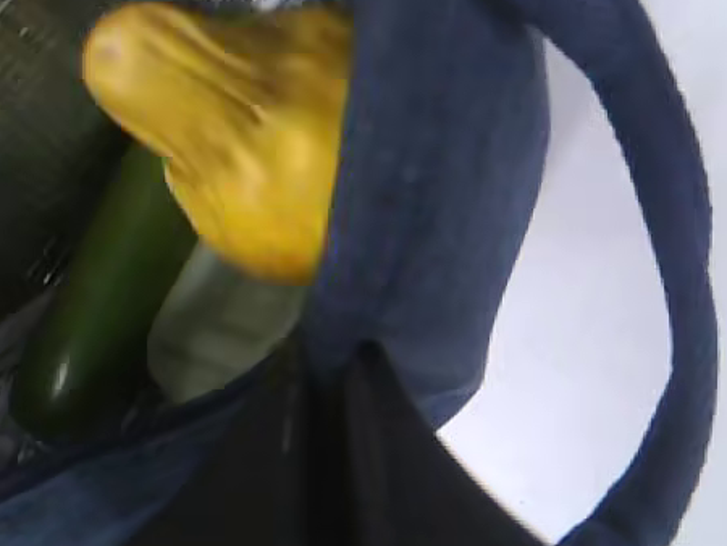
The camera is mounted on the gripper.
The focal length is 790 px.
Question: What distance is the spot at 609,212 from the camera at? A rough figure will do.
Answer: 33 cm

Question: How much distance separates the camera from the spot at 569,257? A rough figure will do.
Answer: 33 cm

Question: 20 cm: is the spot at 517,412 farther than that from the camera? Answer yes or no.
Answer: yes

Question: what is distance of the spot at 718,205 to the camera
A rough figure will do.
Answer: 33 cm

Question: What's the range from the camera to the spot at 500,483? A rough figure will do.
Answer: 34 cm

